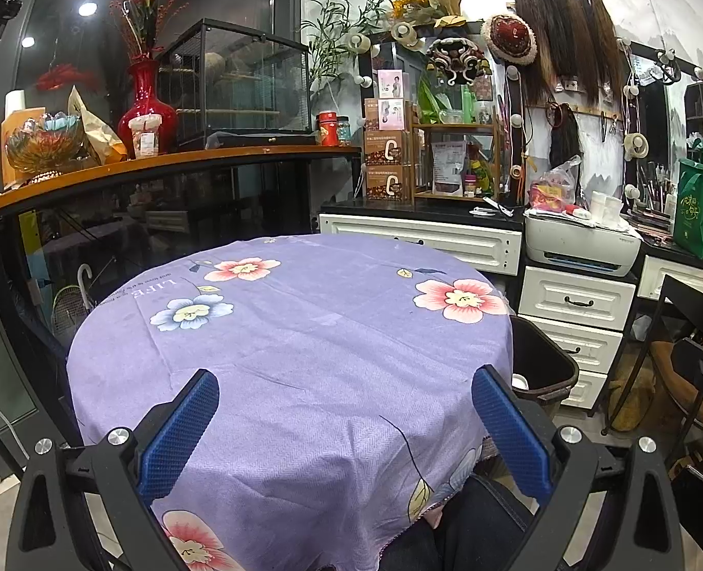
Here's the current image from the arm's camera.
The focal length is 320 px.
Which is closer to the camera if you compare the spot at (x=257, y=23) and the spot at (x=377, y=242)? Answer in a sentence.
Answer: That's the spot at (x=377, y=242).
Between the spot at (x=602, y=245) and the spot at (x=389, y=73), what's closest to the camera? Answer in a sentence.
Answer: That would be the spot at (x=602, y=245).
Distance of the spot at (x=338, y=408) from camera < 10 centimeters? Answer yes or no.
Answer: no
If you measured from the camera, would the spot at (x=234, y=93) or the spot at (x=243, y=253) be closer? Answer in a sentence.
Answer: The nearer one is the spot at (x=243, y=253).
Checking: how far is the spot at (x=338, y=408) from the spot at (x=234, y=93)? Answer in a sentence.
Answer: The distance is about 144.8 centimeters.
Distance from the spot at (x=377, y=242) to the spot at (x=602, y=245)? Tell me briefly.
Answer: Approximately 68.0 centimeters.
